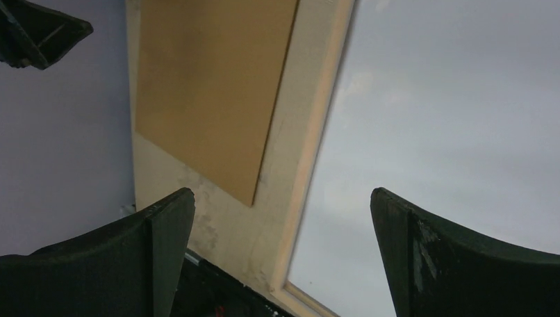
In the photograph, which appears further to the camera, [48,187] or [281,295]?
[48,187]

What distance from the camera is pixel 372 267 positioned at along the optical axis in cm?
32.4

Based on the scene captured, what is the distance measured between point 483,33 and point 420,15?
0.05m

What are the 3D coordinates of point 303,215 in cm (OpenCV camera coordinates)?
(2.9, 6.9, 36.9)

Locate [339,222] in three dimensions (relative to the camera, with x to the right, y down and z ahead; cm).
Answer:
(6.7, 7.3, 33.9)

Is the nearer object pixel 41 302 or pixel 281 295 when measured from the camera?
pixel 41 302

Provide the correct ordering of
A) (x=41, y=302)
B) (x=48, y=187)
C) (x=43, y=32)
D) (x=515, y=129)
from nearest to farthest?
1. (x=41, y=302)
2. (x=515, y=129)
3. (x=43, y=32)
4. (x=48, y=187)

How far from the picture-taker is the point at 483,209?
0.25m

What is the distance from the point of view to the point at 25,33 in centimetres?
31.6

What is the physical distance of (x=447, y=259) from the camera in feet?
0.26

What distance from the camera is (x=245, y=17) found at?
1.207 ft

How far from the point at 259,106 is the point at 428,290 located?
12.42 inches

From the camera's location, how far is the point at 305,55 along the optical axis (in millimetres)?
328

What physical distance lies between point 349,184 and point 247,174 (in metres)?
0.15

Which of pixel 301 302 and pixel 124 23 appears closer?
pixel 301 302

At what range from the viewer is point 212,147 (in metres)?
0.45

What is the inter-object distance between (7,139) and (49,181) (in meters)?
0.10

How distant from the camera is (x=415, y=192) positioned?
0.927ft

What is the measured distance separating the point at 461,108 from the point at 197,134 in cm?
35.1

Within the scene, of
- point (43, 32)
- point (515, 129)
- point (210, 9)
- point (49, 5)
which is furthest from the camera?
point (49, 5)

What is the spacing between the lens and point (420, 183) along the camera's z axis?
0.28 meters

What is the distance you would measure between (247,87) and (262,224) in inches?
7.20

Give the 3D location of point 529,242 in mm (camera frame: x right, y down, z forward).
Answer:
(200, 67, 234)
